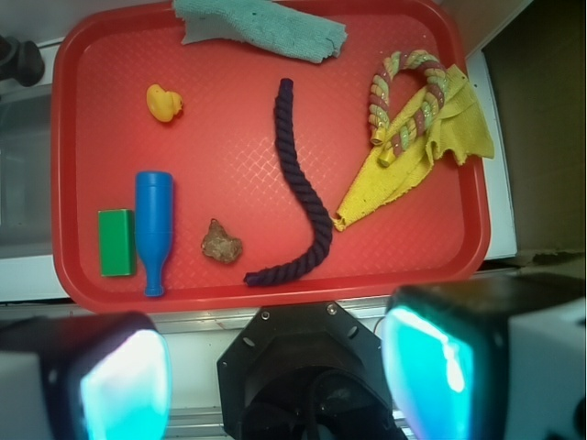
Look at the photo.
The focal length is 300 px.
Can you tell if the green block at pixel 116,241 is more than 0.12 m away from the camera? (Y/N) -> Y
